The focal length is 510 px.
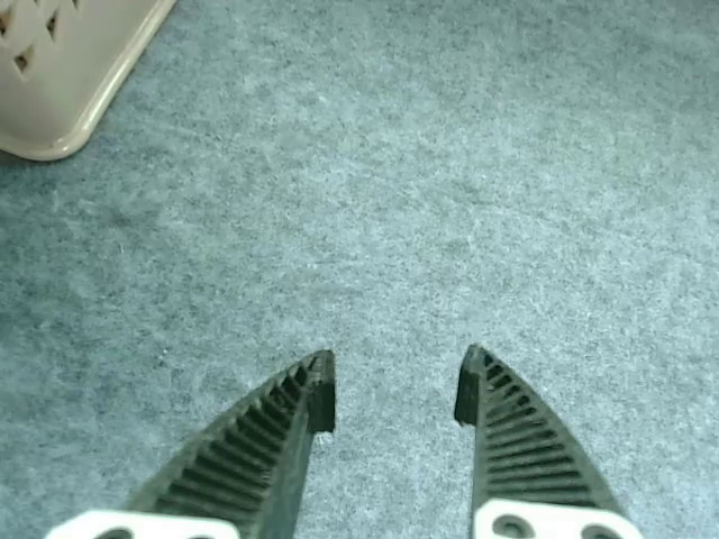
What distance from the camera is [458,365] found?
0.711 feet

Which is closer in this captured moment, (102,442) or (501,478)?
(501,478)

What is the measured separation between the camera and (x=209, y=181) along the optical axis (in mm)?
219

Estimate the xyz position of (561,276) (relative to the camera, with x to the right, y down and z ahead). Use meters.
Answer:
(0.089, 0.003, 0.243)

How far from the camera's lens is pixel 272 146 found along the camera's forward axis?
0.23m

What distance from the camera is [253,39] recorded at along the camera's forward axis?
0.818ft

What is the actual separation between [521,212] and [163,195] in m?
0.17

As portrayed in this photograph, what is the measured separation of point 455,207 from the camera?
243 millimetres

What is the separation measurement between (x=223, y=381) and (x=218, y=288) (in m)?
0.04

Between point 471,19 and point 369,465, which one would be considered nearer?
point 369,465

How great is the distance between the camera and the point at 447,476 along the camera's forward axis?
20.0 cm

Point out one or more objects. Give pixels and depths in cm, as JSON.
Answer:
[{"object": "basket", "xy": [67, 79], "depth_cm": 18.9}]

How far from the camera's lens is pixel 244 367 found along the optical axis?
0.20m

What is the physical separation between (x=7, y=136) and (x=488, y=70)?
22.7cm

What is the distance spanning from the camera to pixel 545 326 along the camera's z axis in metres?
0.23

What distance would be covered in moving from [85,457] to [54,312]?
54 millimetres

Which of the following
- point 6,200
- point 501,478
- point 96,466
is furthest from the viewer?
point 6,200

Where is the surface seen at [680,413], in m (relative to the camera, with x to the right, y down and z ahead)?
(0.139, 0.066, 0.232)
